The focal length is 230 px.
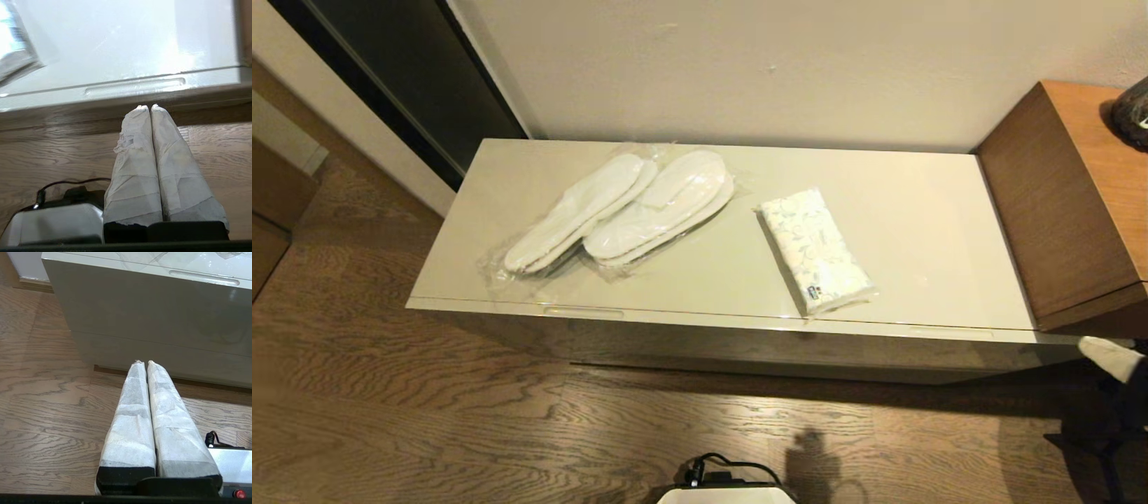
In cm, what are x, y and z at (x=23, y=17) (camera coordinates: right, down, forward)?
(-12.5, -13.2, 27.6)

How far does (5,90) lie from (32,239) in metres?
0.507

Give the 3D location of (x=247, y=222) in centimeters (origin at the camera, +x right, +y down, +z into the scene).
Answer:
(43.1, 34.2, 78.1)

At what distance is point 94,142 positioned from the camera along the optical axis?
87.3 cm

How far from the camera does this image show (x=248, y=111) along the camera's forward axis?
78.6 centimetres

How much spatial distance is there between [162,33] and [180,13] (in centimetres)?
2.9

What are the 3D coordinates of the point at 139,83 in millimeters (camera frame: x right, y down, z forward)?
(16, -48, 258)

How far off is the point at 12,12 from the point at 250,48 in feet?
0.910

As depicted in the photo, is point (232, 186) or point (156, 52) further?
point (232, 186)

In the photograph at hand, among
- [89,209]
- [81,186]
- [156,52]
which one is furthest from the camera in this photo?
[81,186]

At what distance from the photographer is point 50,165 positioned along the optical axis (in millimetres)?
892

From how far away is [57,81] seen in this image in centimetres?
27.2

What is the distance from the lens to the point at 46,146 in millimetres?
897

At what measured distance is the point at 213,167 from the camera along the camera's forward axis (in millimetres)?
800

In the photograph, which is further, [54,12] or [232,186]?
[232,186]

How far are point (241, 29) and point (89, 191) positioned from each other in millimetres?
744

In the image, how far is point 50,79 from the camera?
27.3cm

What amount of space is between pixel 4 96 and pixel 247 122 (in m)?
0.768

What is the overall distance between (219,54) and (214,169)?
0.641m

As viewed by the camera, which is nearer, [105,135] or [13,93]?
[13,93]

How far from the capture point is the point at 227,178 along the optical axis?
792 mm

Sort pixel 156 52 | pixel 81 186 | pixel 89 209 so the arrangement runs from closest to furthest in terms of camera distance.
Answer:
pixel 156 52 → pixel 89 209 → pixel 81 186

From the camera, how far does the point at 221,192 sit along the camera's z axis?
793 mm
